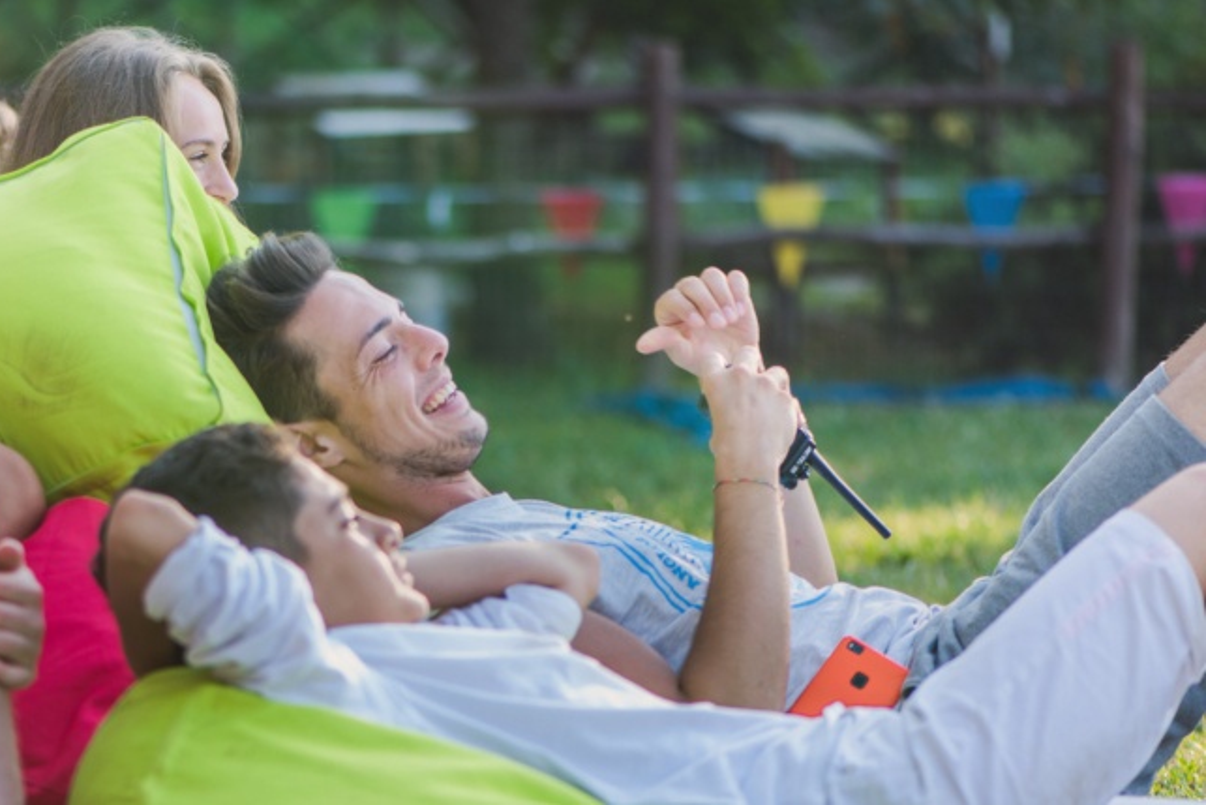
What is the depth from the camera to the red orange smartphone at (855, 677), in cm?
516.8
